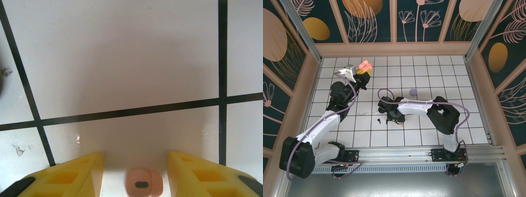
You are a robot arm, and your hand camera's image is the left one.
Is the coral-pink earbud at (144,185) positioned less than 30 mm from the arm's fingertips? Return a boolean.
true
